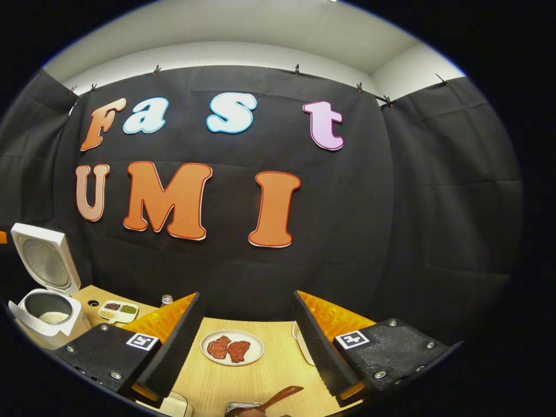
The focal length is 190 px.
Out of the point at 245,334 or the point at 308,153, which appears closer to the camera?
the point at 245,334

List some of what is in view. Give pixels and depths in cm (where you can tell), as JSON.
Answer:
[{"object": "bench", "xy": [274, 373]}, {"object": "wooden spoon", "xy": [274, 398]}, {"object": "small divided dish", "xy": [119, 311], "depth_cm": 38.3}, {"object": "open rice cooker", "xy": [46, 290]}, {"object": "metal holder", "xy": [237, 405]}]

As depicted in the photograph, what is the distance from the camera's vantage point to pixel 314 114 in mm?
667

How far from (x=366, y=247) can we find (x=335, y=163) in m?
0.410

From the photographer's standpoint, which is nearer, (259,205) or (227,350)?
(227,350)

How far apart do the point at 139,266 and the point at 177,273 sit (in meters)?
0.173

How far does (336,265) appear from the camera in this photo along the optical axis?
0.680 meters

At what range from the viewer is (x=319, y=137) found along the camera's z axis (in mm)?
669

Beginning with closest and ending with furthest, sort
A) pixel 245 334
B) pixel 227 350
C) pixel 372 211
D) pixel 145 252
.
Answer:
pixel 227 350
pixel 245 334
pixel 145 252
pixel 372 211

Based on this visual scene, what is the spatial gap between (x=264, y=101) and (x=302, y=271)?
0.768 meters

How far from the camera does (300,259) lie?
0.653m

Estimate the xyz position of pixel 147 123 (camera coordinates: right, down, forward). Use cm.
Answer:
(-48.6, -38.6, 51.0)

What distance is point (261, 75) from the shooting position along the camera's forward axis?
62.6cm

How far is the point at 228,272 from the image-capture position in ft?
1.999

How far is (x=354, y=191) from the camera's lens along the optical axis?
692 mm

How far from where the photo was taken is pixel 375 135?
0.730 metres

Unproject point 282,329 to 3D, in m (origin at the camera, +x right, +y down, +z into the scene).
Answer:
(0.042, 0.510, 0.552)

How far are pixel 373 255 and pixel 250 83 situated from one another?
98.5 centimetres
